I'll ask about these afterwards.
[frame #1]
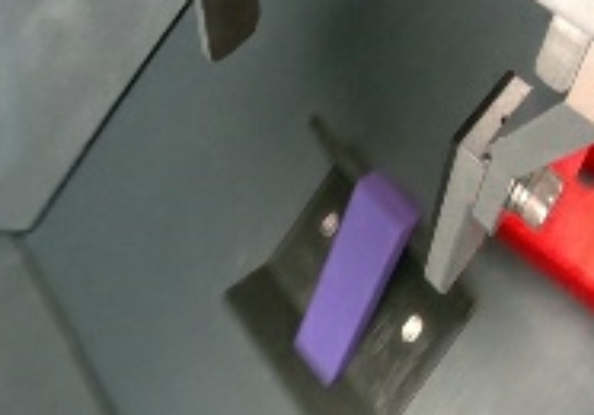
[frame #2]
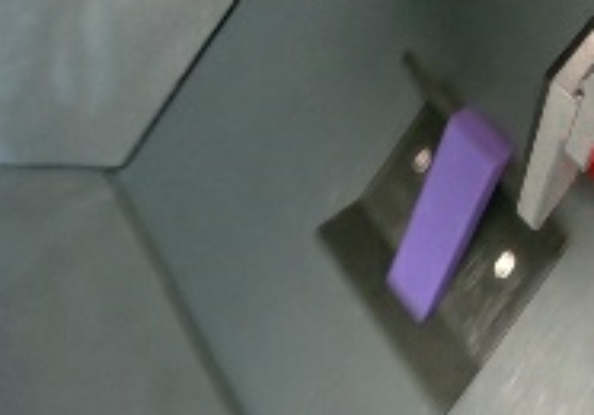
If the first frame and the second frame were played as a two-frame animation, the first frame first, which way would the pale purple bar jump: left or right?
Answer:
right
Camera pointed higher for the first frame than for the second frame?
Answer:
yes
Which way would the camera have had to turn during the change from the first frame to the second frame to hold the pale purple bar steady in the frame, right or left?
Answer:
right
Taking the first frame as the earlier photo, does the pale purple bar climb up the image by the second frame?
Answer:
yes
